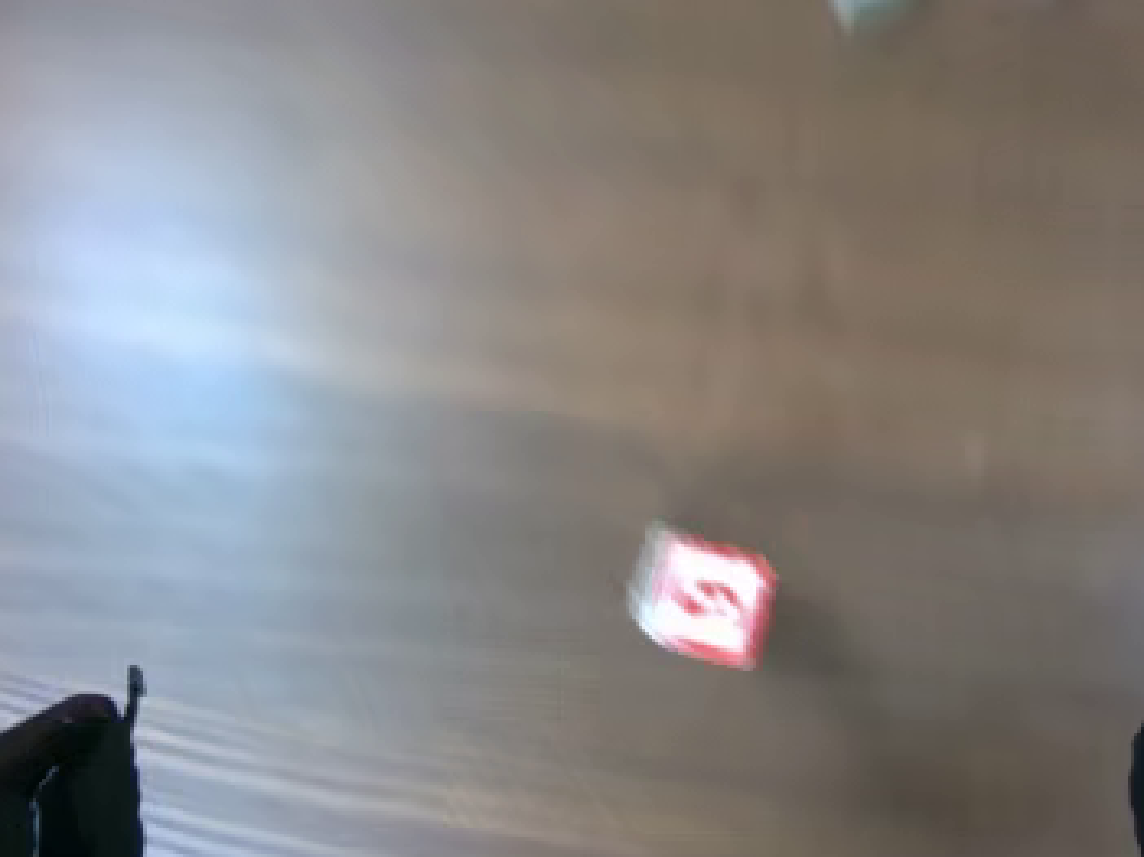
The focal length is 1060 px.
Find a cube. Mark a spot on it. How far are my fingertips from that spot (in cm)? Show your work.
Where the fingertips would meet: pixel (643, 748), depth ≈ 9.5 cm
Cube: pixel (705, 581), depth ≈ 30.1 cm
Ahead = object depth − fingertip depth = 30.1 − 9.5 = 20.6 cm
Right of the fingertips ≈ 1.6 cm
Down from the fingertips ≈ 2.5 cm
Distance = √(ahead² + right² + down²) = √(20.6² + 1.6² + 2.5²) = 20.8 cm
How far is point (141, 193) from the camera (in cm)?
39.9
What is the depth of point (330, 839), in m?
0.368
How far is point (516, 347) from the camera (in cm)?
39.8
